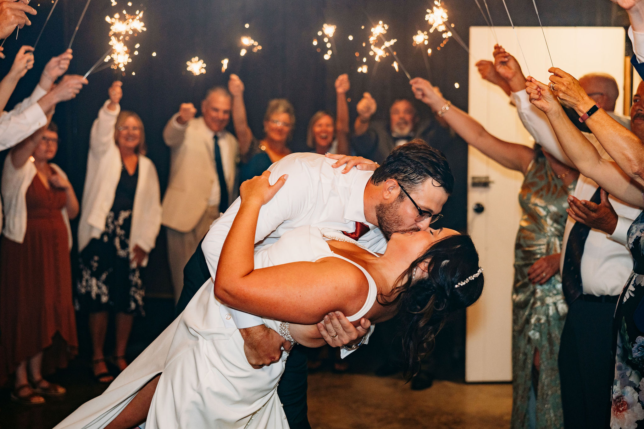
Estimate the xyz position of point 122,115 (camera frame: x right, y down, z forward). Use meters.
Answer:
(-1.29, -0.64, 3.22)

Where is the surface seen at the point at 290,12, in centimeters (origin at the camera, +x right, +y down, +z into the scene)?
(-21, -133, 328)

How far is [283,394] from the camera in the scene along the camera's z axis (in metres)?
1.78

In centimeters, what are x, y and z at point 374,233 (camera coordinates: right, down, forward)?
(21, 8, 197)

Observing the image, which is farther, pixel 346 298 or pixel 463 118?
pixel 463 118

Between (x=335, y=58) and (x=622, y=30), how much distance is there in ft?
6.01

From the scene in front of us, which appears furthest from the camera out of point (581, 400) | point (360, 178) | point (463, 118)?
point (463, 118)

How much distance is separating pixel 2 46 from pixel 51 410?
1906mm

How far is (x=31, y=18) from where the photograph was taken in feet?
9.05

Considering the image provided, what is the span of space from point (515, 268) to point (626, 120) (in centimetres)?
90

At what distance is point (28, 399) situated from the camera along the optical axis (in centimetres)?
281

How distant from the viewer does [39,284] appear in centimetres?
299

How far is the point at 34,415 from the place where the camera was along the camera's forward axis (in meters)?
2.69

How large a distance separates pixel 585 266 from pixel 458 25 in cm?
184

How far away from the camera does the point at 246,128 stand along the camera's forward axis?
10.9 feet

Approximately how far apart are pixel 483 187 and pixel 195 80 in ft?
6.69

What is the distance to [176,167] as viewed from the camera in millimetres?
3314

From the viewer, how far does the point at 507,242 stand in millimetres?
3354

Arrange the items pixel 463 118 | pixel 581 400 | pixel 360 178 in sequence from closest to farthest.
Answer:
1. pixel 360 178
2. pixel 581 400
3. pixel 463 118

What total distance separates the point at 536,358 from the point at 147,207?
247 cm

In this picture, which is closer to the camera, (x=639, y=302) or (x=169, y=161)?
(x=639, y=302)

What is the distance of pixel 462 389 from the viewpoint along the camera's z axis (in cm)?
326

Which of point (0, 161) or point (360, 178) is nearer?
point (360, 178)
